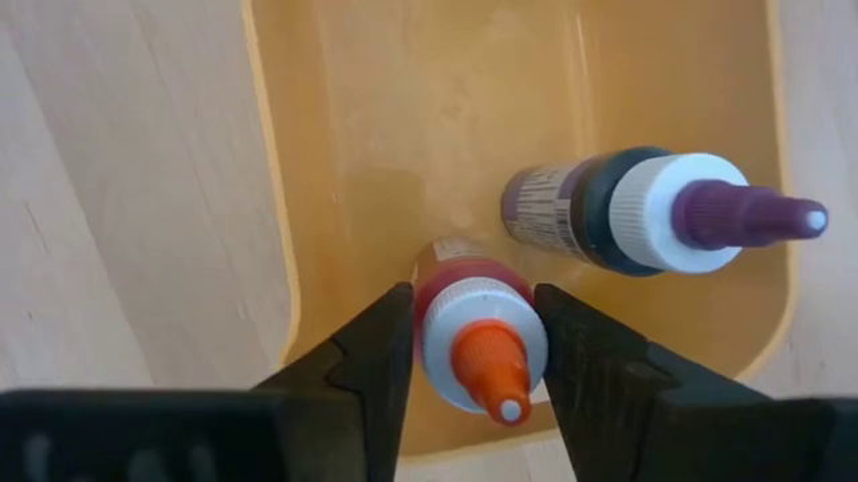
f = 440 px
<question>As viewed from the wrist camera, by how much is the purple-capped bottle above or below the gripper's line?
1: up 2.7 centimetres
2: down 2.7 centimetres</question>
<answer>1: up 2.7 centimetres</answer>
<question>Could you estimate how far the orange cap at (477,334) is from the fingertips of the gripper?
1: 6.2 centimetres
2: 2.6 centimetres
3: 4.0 centimetres</question>
<answer>2: 2.6 centimetres</answer>
<question>If I wanted my jaws lined up with the purple-capped bottle, how far would I slide sideways?
1: left 3.6 centimetres
2: right 3.6 centimetres</question>
<answer>2: right 3.6 centimetres</answer>
<question>What left-right shift would put the TCP in line with the white collar?</question>
<answer>Left 0.7 centimetres.</answer>
